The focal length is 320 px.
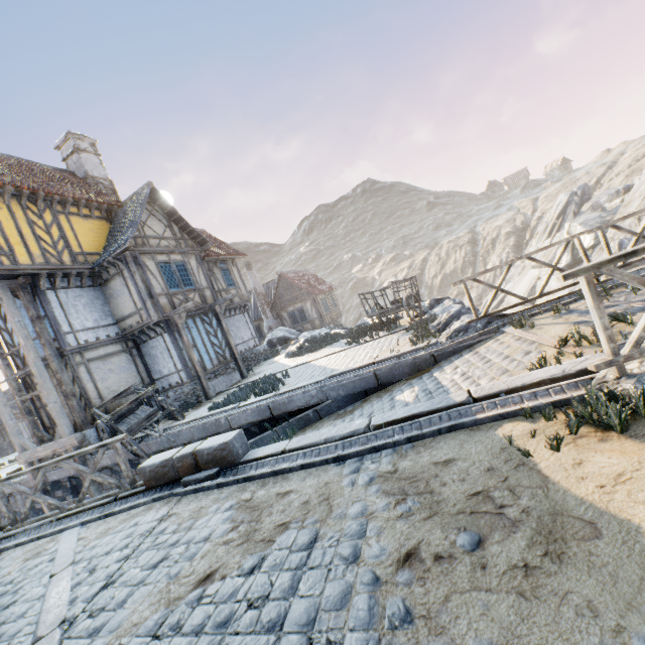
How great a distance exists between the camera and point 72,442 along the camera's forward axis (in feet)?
36.8

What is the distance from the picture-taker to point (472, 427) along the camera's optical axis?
151 inches

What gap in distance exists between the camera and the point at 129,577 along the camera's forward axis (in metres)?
3.61

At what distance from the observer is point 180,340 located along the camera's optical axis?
13.8 metres

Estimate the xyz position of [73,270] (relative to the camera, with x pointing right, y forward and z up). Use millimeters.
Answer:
(-9807, 12680, 2041)

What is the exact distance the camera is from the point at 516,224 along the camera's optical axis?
173 ft

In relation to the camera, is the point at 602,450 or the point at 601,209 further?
the point at 601,209

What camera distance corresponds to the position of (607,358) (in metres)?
3.36

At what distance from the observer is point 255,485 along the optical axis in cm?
458

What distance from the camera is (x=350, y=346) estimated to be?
41.9ft

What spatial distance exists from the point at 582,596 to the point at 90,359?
49.5 feet

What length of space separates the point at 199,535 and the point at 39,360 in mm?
11230

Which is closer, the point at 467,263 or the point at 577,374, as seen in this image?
the point at 577,374

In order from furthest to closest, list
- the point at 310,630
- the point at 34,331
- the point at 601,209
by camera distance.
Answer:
the point at 601,209 > the point at 34,331 > the point at 310,630

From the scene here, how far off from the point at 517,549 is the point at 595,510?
62 centimetres

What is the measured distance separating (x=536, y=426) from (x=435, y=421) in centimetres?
115

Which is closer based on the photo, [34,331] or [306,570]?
[306,570]

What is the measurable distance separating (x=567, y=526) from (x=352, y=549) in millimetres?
1610

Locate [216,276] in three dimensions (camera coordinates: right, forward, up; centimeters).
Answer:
(-630, 1911, 272)

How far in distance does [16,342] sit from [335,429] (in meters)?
14.4

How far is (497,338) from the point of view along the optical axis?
673cm

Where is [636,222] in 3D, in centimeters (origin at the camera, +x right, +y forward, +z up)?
(2275, 2338, 727)

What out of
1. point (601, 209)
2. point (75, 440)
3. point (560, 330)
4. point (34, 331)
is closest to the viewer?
point (560, 330)
